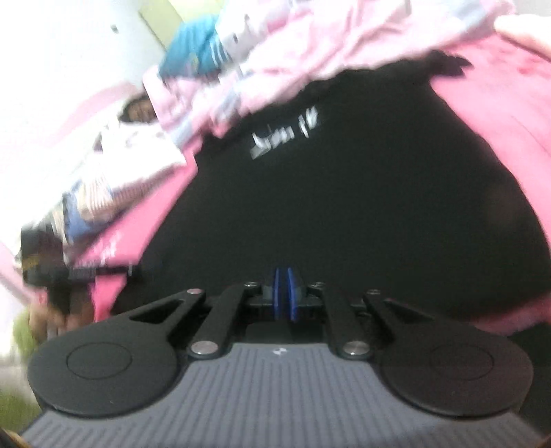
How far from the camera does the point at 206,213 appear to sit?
366mm

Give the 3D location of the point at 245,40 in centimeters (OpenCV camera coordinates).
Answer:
(-12.0, -61.8, 76.8)

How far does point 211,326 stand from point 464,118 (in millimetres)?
304

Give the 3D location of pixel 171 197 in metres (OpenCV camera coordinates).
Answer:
(-0.231, -0.031, 0.518)

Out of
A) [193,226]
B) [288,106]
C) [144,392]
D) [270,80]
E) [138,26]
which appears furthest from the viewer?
[138,26]

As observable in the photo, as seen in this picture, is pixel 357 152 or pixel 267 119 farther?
pixel 267 119

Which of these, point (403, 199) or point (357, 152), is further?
point (357, 152)

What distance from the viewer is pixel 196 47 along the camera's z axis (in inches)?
33.01

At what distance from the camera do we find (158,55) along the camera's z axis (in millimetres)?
1843

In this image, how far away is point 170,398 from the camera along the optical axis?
0.126ft

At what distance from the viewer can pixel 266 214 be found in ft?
0.925

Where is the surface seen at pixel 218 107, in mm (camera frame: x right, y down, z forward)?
(-194, -336, 757)

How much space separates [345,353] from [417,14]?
68.5cm

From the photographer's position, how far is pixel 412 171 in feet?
0.665

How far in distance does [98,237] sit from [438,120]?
0.878 meters

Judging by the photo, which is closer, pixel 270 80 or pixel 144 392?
pixel 144 392

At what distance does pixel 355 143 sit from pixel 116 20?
8.055 feet

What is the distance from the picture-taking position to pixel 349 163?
0.879 feet

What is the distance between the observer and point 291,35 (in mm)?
616

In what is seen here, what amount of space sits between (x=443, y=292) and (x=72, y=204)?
0.951 metres

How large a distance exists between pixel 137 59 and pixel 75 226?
1.743 meters

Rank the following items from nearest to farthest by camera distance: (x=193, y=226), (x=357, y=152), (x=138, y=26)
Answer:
(x=357, y=152) < (x=193, y=226) < (x=138, y=26)

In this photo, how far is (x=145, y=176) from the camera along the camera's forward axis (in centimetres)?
62.0
